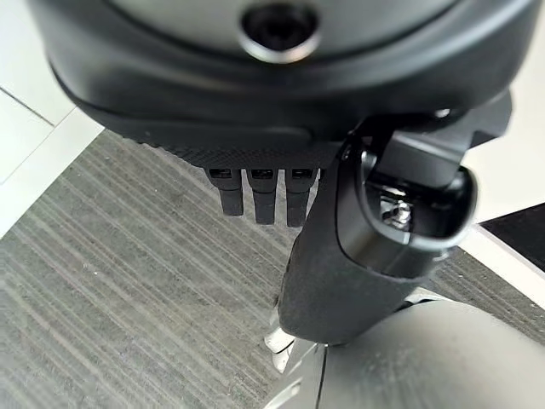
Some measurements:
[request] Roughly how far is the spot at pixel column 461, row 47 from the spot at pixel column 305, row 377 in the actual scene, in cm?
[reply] around 12.3 cm
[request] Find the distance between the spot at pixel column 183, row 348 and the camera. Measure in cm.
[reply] around 55.2 cm
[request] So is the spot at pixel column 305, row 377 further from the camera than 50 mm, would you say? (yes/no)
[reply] yes
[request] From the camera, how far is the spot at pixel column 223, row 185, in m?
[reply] around 0.130 m
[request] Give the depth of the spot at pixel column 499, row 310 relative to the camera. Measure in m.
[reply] around 0.567 m
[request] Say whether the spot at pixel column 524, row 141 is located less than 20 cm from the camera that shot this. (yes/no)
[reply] no
